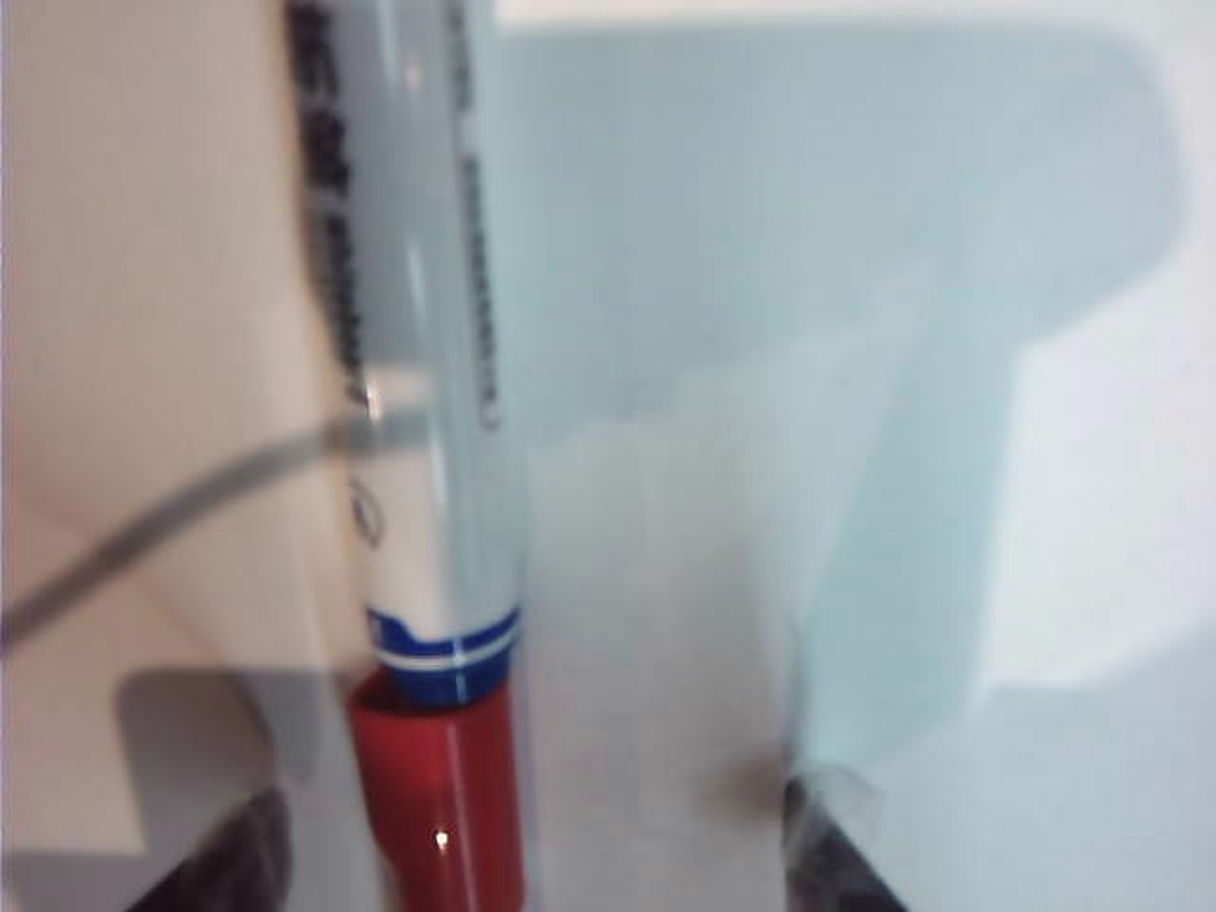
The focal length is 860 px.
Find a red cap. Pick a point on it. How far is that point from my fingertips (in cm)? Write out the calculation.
Where the fingertips would meet: pixel (538, 789), depth ≈ 9.6 cm
Red cap: pixel (437, 768), depth ≈ 9.1 cm
Ahead = object depth - fingertip depth = 9.1 - 9.6 = -0.5 cm
Right of the fingertips ≈ -1.0 cm
Down from the fingertips ≈ -0.4 cm
Straight-line distance = sqrt(ahead^2 + right^2 + down^2) = sqrt((-0.5)^2 + (-1.0)^2 + (-0.4)^2) = 1.2 cm
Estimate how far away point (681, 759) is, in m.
0.10
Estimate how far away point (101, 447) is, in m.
0.09
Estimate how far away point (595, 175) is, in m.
0.08
